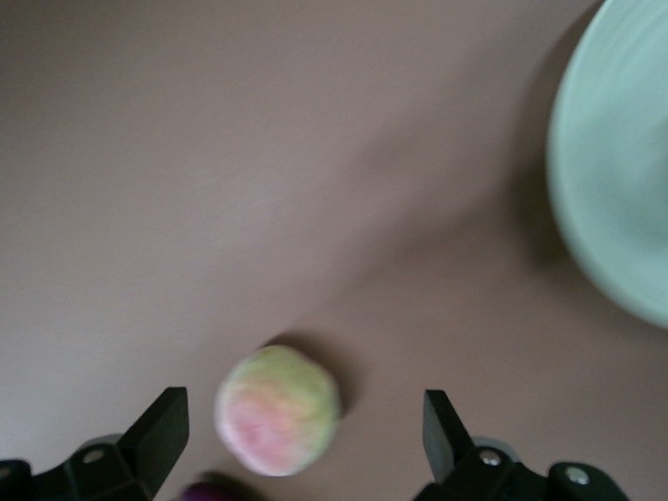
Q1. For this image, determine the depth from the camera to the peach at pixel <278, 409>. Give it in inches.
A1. The range from the camera to the peach at pixel <278, 409> is 9.4 in.

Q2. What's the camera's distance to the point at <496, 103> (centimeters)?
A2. Measured from the camera, the point at <496, 103> is 23.8 cm away.

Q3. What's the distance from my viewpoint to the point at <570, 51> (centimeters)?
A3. Seen from the camera, the point at <570, 51> lies at a depth of 22.6 cm.

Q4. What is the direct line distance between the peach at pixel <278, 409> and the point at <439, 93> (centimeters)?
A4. A string stretched from the peach at pixel <278, 409> to the point at <439, 93> would measure 21.2 cm.

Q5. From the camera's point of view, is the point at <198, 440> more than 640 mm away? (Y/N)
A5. N.

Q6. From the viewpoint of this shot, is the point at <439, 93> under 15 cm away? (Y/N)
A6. N.

